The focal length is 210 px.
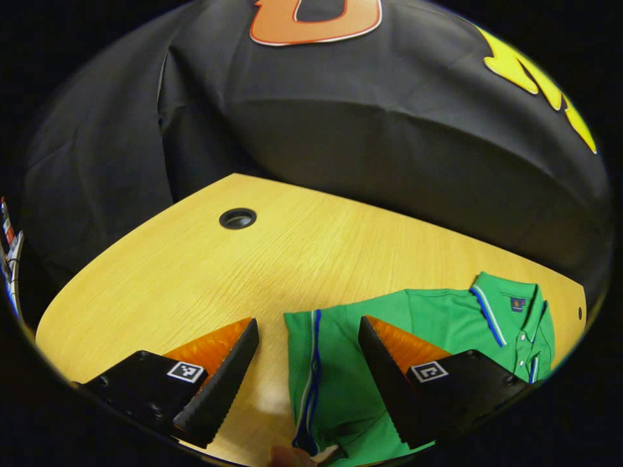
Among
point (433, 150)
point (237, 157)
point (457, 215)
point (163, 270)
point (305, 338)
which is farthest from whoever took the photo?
point (237, 157)

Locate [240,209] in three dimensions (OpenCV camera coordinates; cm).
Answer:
(-10.6, -4.1, 29.5)

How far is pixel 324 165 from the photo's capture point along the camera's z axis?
341 mm

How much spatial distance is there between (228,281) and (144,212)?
1.446 ft

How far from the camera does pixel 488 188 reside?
0.23 metres

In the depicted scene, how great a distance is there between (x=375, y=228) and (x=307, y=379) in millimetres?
239

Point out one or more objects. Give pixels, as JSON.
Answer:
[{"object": "collar", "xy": [505, 305]}]

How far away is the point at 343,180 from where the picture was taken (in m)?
0.35

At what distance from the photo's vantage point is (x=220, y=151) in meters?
0.40

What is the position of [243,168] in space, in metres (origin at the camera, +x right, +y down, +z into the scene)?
(-0.149, -0.162, 0.416)

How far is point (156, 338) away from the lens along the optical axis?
0.406 feet

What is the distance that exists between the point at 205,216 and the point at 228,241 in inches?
2.83

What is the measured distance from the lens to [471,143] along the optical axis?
8.16 inches

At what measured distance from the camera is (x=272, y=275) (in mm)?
209

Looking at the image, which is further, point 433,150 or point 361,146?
point 361,146

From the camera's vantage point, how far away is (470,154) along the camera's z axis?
0.22 metres

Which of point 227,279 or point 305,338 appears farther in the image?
point 227,279

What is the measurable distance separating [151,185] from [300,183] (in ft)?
1.29
